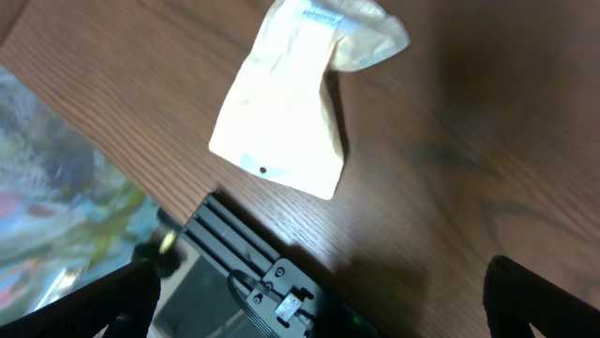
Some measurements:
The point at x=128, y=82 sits 15 in from the camera.
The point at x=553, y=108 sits 12 in from the camera.
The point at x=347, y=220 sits 13 in from the camera.
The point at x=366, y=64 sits 12 in from the camera.
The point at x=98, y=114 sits 15 in from the camera.
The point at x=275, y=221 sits 14 in from the camera.
